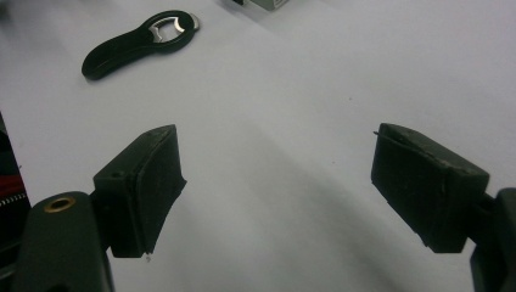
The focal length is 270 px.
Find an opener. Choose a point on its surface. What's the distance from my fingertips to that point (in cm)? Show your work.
Where the fingertips would meet: at (278, 161), depth ≈ 11.2 cm
Opener: at (136, 41), depth ≈ 20.4 cm
Forward = object depth - fingertip depth = 20.4 - 11.2 = 9.2 cm
Right of the fingertips ≈ -10.2 cm
Down from the fingertips ≈ -8.7 cm
Straight-line distance = sqrt(forward^2 + right^2 + down^2) = sqrt(9.2^2 + (-10.2)^2 + (-8.7)^2) = 16.3 cm
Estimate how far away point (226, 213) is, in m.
0.136
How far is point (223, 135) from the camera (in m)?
0.160
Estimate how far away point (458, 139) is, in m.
0.131
